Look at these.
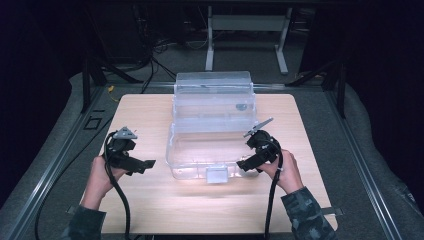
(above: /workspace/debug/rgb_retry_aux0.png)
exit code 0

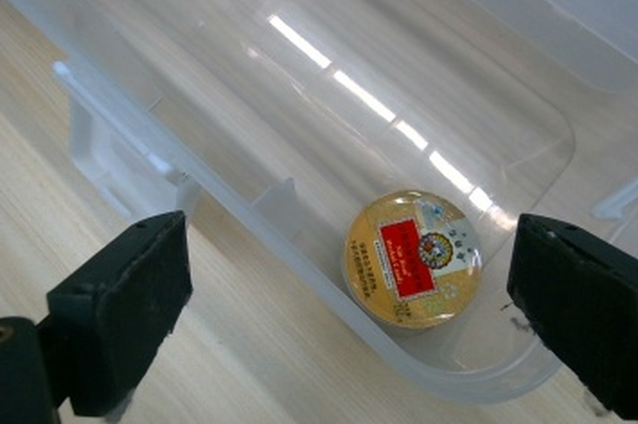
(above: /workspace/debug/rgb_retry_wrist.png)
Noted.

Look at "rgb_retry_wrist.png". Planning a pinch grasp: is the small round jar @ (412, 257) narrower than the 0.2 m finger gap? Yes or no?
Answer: Yes
